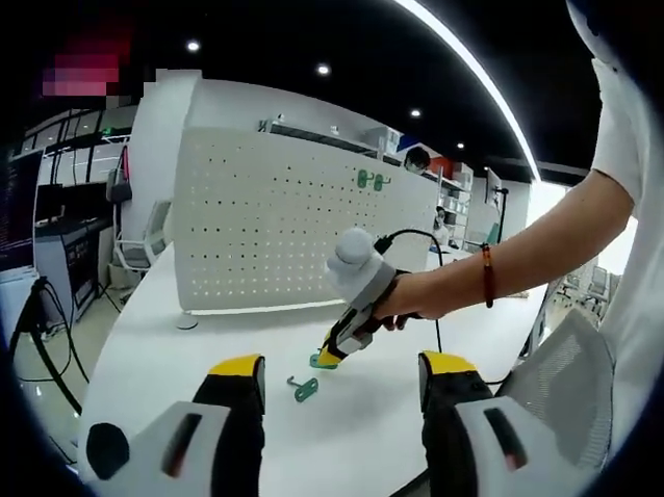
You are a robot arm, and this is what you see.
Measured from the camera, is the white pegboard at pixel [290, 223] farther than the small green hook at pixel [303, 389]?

Yes.

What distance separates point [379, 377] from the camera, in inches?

11.7in.

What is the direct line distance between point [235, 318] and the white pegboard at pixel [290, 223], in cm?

23.1cm.

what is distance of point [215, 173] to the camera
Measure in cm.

34.8cm.

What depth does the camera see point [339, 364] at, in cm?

32.5cm.

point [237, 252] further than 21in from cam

No.

